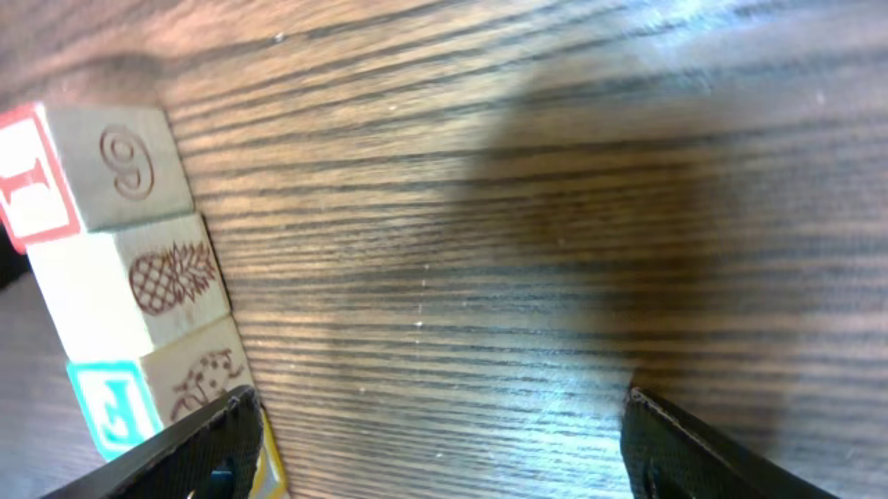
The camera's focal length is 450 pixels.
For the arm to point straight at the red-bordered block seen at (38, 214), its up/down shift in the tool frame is 35 mm up.
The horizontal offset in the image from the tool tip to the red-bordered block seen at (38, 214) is 95 mm left.
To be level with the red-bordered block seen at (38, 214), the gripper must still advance 27 mm.
